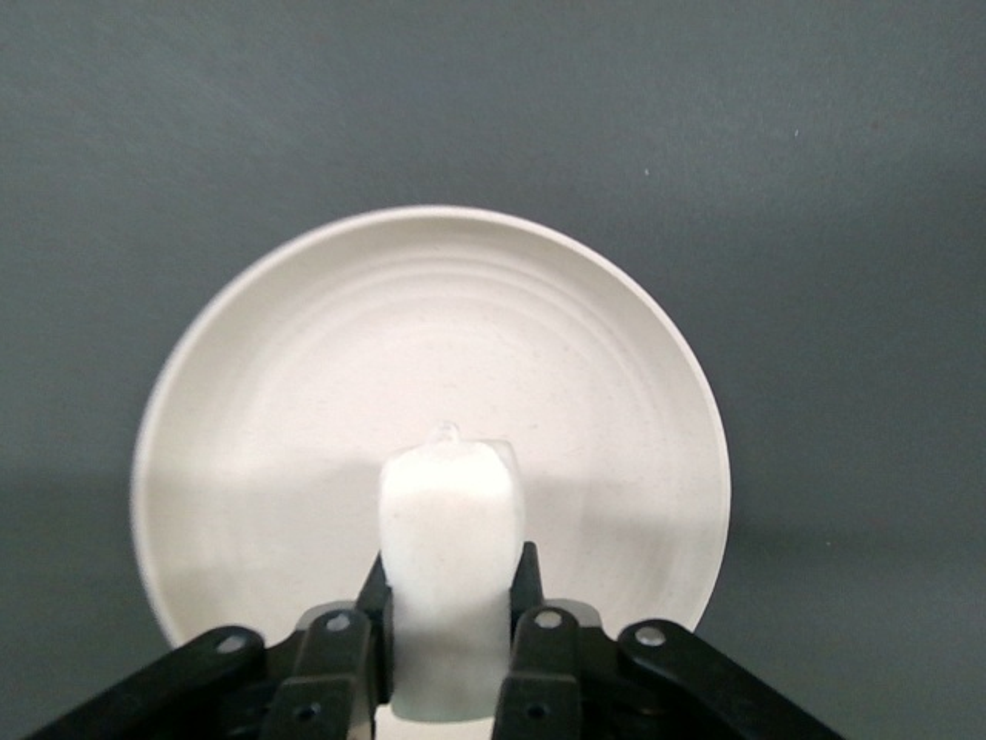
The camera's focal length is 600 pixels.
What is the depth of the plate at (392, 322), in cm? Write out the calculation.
Physical size ≈ 19.4 cm
Edges: (141, 431), (717, 413)
Size in pixels = √((717 − 141)² + (431 − 413)²) = 576 px
Depth = focal length × physical size / size in pixels = 600 × 19.4 / 576 = 20.2 cm
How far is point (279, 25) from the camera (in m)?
0.208
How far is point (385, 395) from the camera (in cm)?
21.6
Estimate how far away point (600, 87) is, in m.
0.217
